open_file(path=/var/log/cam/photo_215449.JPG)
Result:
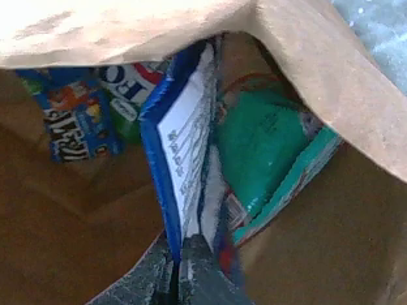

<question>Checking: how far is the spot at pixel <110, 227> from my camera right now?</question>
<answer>41.2 cm</answer>
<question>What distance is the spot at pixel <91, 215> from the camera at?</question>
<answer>42.3 cm</answer>
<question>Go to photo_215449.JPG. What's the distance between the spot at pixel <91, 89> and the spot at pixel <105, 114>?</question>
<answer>2.9 cm</answer>
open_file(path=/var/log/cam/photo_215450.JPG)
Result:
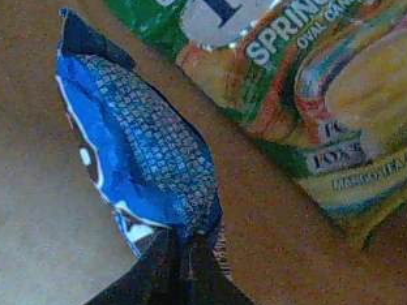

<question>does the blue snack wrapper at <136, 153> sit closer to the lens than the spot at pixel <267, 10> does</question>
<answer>Yes</answer>
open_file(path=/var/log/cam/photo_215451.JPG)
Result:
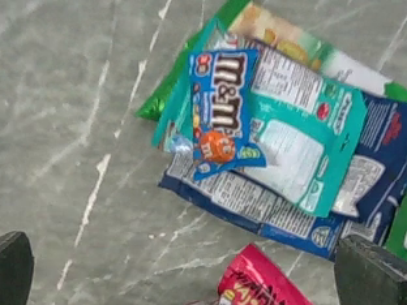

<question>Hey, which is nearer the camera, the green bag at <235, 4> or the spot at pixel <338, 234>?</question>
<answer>The spot at pixel <338, 234></answer>
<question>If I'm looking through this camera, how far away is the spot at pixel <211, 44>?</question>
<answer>47.7 cm</answer>
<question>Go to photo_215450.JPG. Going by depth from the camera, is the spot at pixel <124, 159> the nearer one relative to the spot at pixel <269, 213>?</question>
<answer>Yes</answer>
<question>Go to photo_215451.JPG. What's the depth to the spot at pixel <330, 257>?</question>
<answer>44.9 cm</answer>
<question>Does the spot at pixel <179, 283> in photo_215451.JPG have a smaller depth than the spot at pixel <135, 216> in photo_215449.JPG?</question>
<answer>No</answer>
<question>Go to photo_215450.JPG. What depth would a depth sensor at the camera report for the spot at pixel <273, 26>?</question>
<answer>22.9 cm</answer>
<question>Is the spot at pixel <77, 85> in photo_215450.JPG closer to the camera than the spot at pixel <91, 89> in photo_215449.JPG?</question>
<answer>Yes</answer>
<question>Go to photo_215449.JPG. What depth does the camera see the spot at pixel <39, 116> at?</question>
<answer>42.3 cm</answer>
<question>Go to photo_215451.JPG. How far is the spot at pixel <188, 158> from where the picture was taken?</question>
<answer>48.2 cm</answer>
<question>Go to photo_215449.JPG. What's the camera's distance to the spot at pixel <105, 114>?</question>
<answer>40.7 cm</answer>
